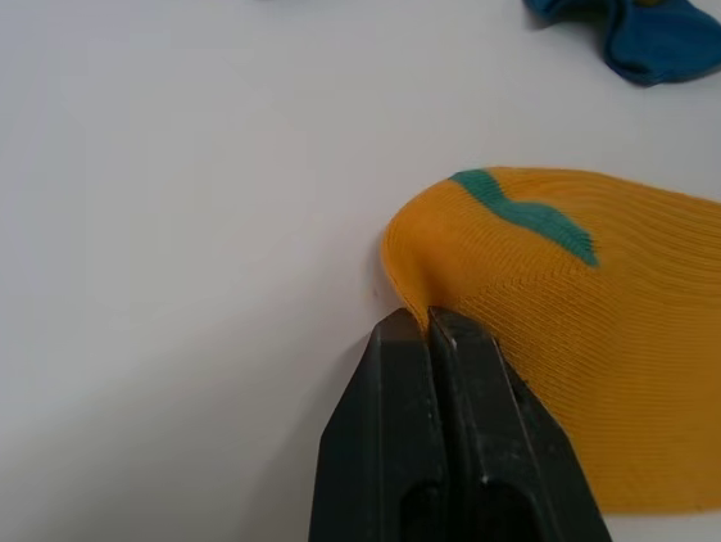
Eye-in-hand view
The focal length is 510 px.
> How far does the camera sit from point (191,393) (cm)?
About 8.7 cm.
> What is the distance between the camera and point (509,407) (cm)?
About 6.5 cm.
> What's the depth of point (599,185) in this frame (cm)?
About 12.2 cm.
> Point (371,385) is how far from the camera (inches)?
About 2.8 in.
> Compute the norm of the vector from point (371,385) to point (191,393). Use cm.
About 3.5 cm.
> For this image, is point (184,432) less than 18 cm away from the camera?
Yep.
